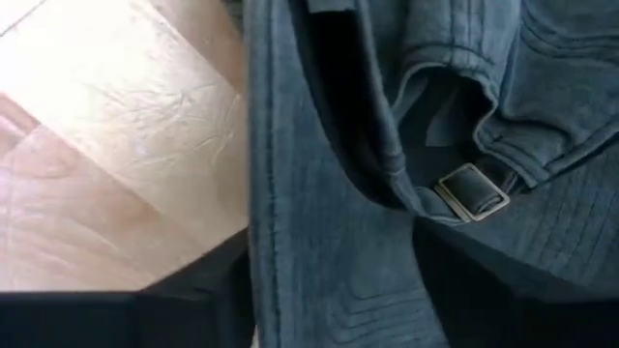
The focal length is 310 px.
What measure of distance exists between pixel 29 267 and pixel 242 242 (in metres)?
0.071

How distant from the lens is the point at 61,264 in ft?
0.322

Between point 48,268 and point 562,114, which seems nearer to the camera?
point 48,268

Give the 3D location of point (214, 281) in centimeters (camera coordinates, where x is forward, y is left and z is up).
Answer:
(6.2, 1.9, -2.1)

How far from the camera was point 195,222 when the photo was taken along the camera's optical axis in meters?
0.112

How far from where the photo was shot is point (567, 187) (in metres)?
0.137

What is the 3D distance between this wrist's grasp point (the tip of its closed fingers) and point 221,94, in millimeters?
64

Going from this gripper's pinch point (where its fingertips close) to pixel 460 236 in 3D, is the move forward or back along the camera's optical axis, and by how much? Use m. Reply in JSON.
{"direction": "back", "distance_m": 0.024}

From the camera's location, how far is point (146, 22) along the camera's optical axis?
102 mm

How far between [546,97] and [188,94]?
0.139 meters

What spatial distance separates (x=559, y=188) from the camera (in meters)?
0.137

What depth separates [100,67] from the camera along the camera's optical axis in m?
0.098

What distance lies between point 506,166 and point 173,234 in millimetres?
128

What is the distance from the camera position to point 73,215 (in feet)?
0.323

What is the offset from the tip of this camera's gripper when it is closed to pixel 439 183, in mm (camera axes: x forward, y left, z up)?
(9, -38, 16)

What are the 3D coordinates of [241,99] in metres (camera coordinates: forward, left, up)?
(0.115, 0.026, 0.028)

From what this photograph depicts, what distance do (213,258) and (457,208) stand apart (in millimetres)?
89

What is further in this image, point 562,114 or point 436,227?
point 562,114

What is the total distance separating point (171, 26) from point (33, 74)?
43mm

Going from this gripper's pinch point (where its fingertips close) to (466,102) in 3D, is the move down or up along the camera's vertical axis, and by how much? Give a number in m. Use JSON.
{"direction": "up", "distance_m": 0.046}

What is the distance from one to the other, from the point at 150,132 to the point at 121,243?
0.126ft

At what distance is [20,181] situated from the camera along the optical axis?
0.093 metres

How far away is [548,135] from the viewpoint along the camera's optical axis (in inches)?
4.88

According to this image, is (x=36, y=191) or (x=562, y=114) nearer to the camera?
(x=36, y=191)

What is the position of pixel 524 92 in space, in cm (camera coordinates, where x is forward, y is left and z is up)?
(12.5, -8.7, 3.4)
